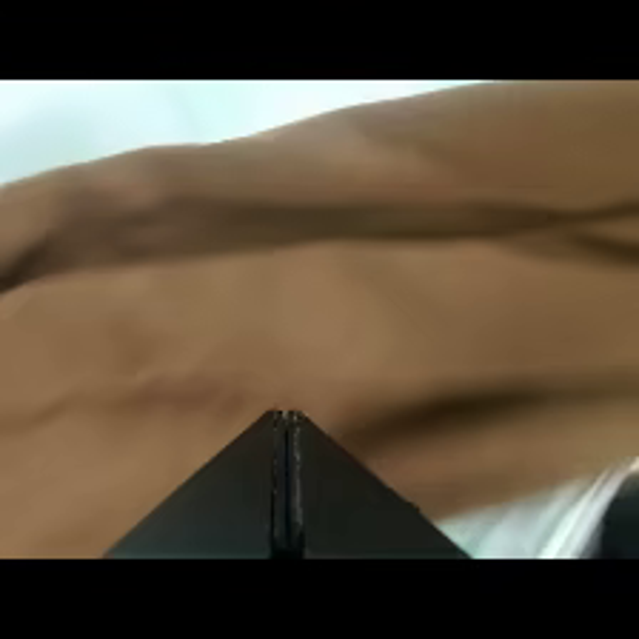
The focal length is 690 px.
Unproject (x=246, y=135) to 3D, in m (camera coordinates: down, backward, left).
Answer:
(-0.087, -0.305, 0.023)

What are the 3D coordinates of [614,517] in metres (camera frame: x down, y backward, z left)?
(0.127, -0.464, -0.214)

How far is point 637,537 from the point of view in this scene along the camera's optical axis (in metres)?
0.448

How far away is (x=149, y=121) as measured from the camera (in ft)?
0.907

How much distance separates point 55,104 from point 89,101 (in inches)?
0.53

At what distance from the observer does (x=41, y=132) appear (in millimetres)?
251

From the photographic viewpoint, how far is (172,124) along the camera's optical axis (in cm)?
28.2

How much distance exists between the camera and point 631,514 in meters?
0.460

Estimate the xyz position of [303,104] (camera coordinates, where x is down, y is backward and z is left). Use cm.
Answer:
(-10.7, -32.2, -0.3)

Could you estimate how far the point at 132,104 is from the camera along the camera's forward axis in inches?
10.71

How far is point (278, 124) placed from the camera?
31.5 cm

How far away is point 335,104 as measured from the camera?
0.333m

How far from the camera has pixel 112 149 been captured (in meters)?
0.269
